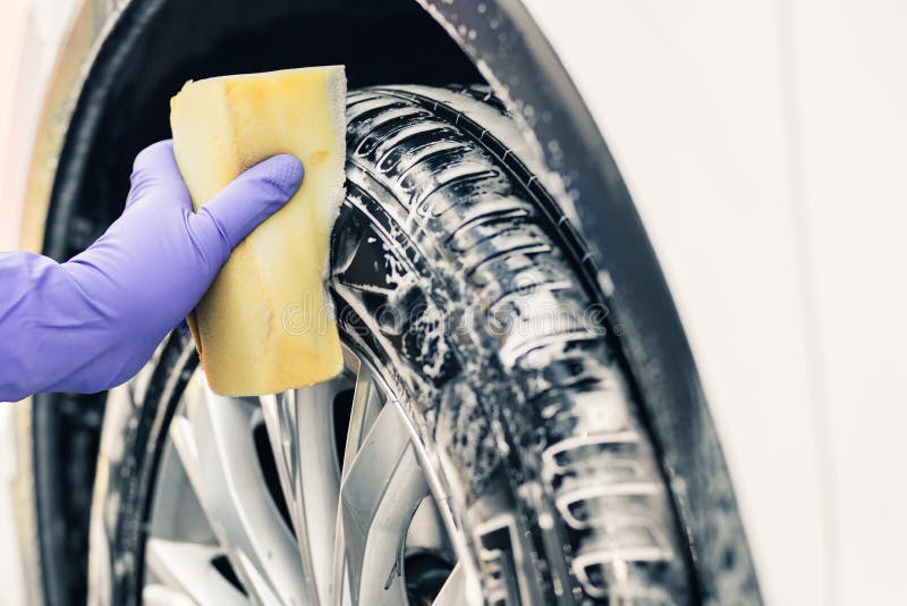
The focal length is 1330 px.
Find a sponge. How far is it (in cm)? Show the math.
Location: (286, 247)
Edge pixels: (265, 73), (270, 393)
Size in pixels = √((270 − 265)² + (393 − 73)²) = 320 px
Actual size ≈ 18.0 cm
Depth = focal length × actual size / size in pixels = 1330 × 18.0 / 320 = 74.8 cm
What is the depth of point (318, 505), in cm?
78.6
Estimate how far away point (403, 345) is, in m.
0.70
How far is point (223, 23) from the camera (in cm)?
81.2
